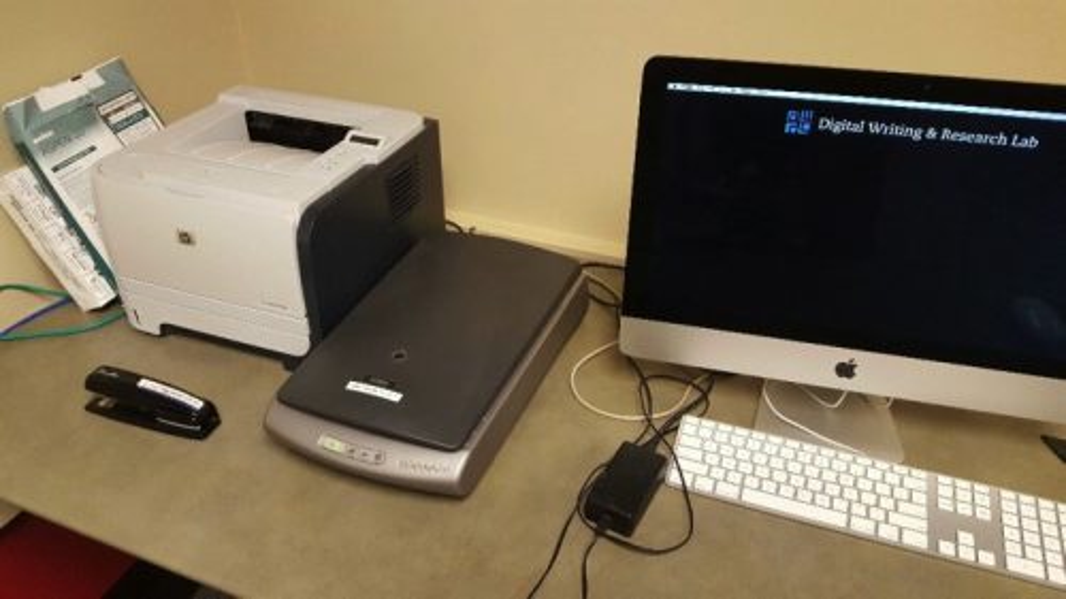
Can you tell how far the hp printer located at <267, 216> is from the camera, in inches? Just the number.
50.1
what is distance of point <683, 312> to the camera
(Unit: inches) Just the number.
49.6
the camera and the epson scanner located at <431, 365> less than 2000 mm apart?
Yes.
